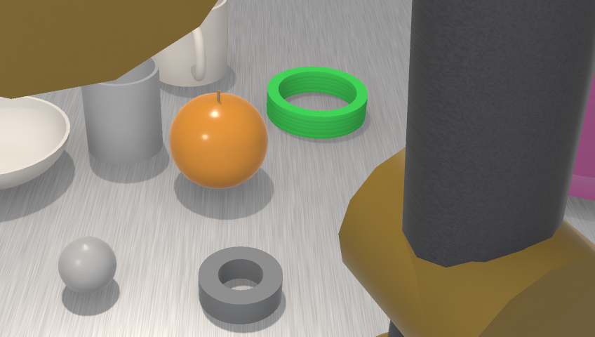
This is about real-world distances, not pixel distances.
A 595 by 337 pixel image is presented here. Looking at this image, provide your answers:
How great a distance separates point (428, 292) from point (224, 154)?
30.0 centimetres

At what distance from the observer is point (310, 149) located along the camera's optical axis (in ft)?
2.404

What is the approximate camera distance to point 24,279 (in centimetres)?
57.6

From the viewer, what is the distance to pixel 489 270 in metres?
0.344

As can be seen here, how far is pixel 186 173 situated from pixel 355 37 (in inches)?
13.99

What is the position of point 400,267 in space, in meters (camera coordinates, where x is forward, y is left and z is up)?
(0.377, -0.048, -0.046)

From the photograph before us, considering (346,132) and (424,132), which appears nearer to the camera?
(424,132)

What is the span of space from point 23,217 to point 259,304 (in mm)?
216

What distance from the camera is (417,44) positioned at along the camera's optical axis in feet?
1.024

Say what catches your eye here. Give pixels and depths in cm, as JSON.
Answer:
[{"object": "ball", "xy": [87, 265], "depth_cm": 54.3}]

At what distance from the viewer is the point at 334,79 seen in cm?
80.5

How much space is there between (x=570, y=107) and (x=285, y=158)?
1.401ft

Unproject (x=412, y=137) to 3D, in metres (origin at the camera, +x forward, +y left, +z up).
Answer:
(0.340, -0.049, 0.013)

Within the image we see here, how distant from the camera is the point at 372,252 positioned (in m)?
0.395

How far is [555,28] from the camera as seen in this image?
0.279 meters

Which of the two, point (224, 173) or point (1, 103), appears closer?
point (224, 173)

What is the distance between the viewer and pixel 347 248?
41.5 cm

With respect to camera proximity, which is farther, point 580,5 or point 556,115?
point 556,115
